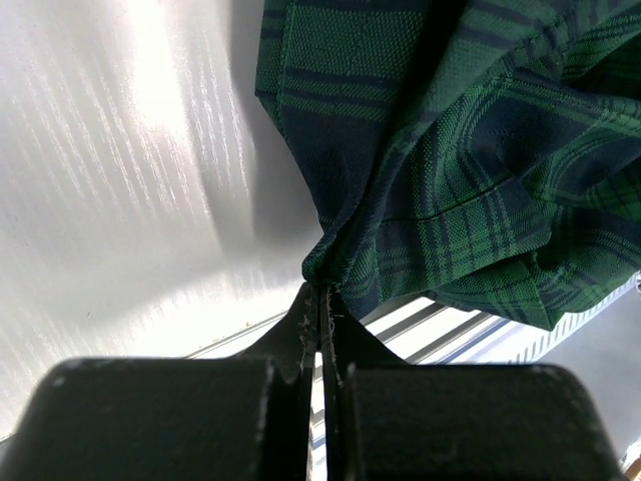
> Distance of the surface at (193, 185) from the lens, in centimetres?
13 centimetres
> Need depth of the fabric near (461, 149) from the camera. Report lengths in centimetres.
17 centimetres
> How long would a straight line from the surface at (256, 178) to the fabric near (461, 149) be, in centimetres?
9 centimetres
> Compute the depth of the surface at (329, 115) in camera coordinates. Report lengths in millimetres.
132 millimetres
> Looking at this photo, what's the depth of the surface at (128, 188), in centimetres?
12 centimetres
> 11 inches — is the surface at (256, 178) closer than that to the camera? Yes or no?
Yes
